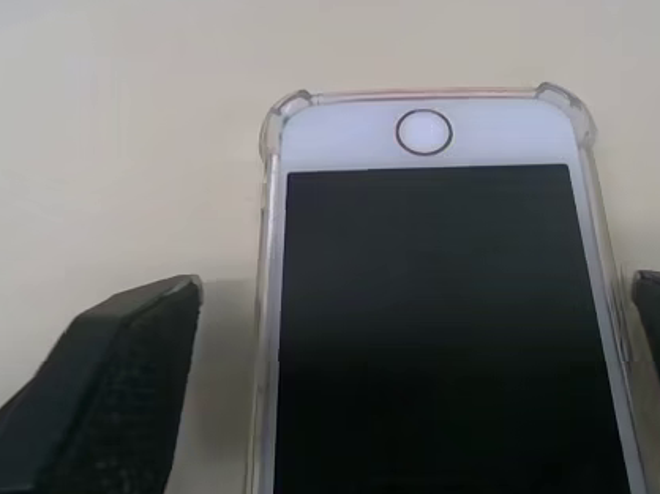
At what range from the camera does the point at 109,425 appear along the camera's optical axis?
2.62 inches

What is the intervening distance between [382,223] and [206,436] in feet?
0.15

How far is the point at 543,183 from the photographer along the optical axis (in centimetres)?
10.9

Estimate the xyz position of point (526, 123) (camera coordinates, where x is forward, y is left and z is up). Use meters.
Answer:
(0.114, -0.037, 0.023)

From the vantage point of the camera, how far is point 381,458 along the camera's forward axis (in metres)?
0.09

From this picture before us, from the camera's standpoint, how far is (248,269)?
0.12 metres

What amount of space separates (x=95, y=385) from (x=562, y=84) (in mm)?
108

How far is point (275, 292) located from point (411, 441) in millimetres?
31

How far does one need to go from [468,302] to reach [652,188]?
5.0cm

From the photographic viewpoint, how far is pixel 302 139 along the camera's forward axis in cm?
11.5

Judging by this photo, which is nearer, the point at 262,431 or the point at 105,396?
the point at 105,396

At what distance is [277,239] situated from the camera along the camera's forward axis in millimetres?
104

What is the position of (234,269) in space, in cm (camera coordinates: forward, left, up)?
(11.5, 1.7, -0.4)

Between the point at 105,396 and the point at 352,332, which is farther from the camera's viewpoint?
the point at 352,332

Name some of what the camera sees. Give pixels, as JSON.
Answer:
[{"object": "white smartphone", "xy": [439, 362]}]

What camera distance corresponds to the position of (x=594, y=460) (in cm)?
8.5

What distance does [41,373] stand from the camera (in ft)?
0.22

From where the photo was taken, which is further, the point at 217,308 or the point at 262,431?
the point at 217,308
